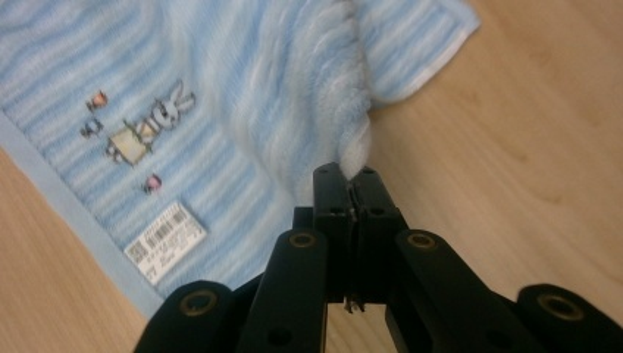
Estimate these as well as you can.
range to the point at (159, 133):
19.5 cm
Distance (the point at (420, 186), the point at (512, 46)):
12.2 cm
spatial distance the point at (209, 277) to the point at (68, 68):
15.8 cm
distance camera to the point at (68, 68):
19.9 cm
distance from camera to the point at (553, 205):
20.5 cm
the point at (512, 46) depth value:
22.2 cm
